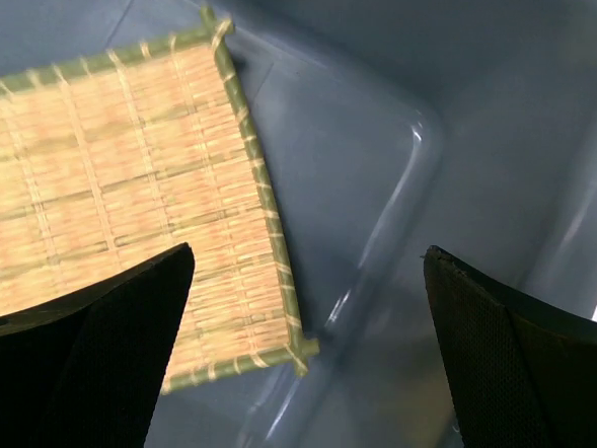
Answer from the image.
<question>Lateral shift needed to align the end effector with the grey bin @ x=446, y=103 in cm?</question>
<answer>Right 7.7cm.</answer>
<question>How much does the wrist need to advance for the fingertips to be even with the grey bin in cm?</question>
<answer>11.2cm.</answer>
